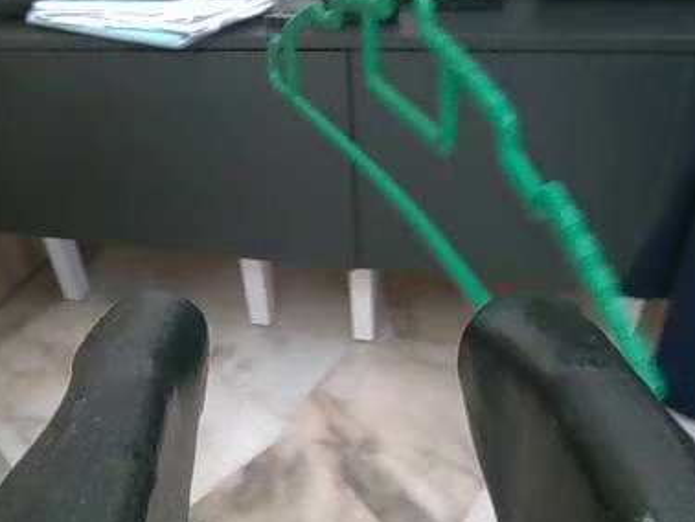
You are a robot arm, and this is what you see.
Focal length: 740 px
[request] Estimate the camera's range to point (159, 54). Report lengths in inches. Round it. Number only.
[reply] 39
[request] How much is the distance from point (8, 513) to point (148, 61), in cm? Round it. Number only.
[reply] 101
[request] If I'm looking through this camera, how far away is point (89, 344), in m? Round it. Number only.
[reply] 0.09
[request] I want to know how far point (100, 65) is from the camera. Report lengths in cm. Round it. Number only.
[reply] 102
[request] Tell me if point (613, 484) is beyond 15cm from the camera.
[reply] no
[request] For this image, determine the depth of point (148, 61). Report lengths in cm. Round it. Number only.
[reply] 100
